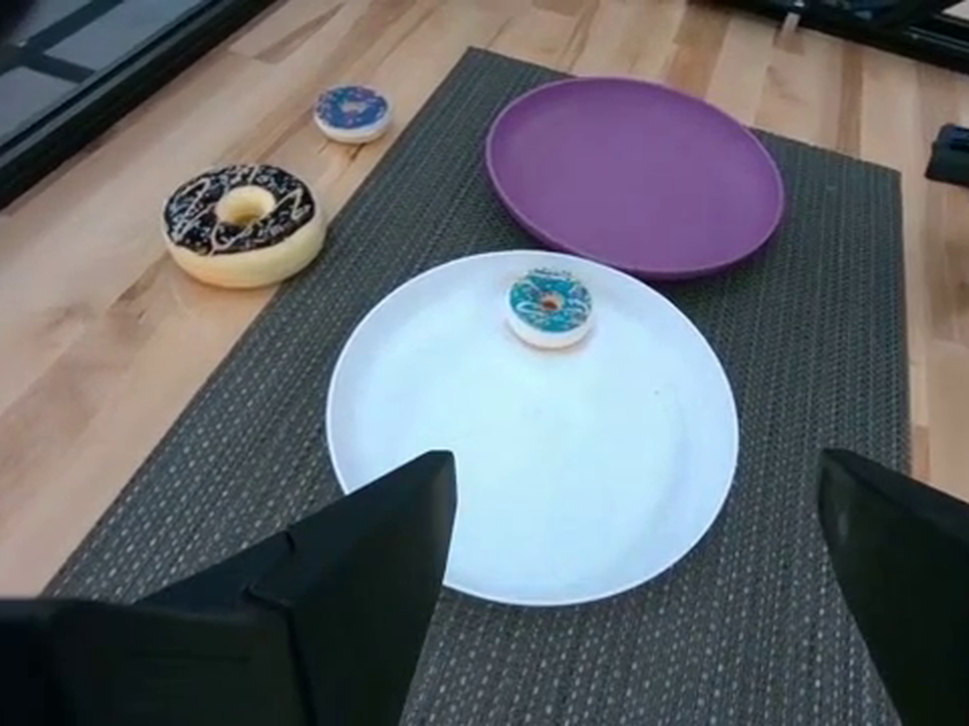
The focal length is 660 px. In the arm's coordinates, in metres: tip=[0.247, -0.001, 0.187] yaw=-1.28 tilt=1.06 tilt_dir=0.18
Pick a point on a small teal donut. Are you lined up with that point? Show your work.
Small teal donut: at (550, 305)
Going straight down, the gripper lands: below the picture
Gap right in the picture ≈ 0.000 m
Gap up in the picture ≈ 0.200 m
Picture right, in the arm's axes = (cos(yaw), sin(yaw)) = (cos(-1.28), sin(-1.28)) = (0.287, -0.958)
Picture up, in the arm's axes = (-sin(yaw), cos(yaw)) = (0.958, 0.287)
Move = gap right × picture right + gap up × picture up = 0.000 × (0.287, -0.958) + 0.200 × (0.958, 0.287) = (0.192, 0.057) m
Target = tip + move = (0.247, -0.001) + (0.192, 0.057) = (0.439, 0.056) m
Length of the move = √(0.192² + 0.057²) = 0.200 m
Lined up (within 0.02 m)? 0.200 ≥ 0.02, so no
